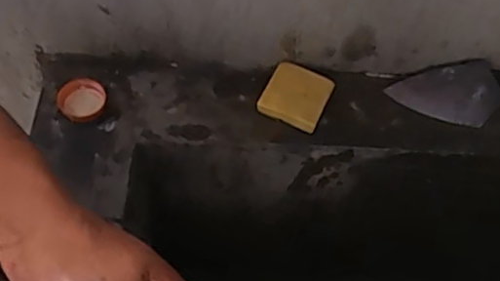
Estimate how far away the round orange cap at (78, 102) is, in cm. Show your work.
Edge pixels: (56, 99), (106, 99)
Actual span ≈ 6.0 cm
Span in the image = 106 − 56 = 50 px
Focal length ≈ 620 px
Distance from the camera = focal length × actual span ÷ span in the image = 620 × 6.0 ÷ 50 = 74.4 cm
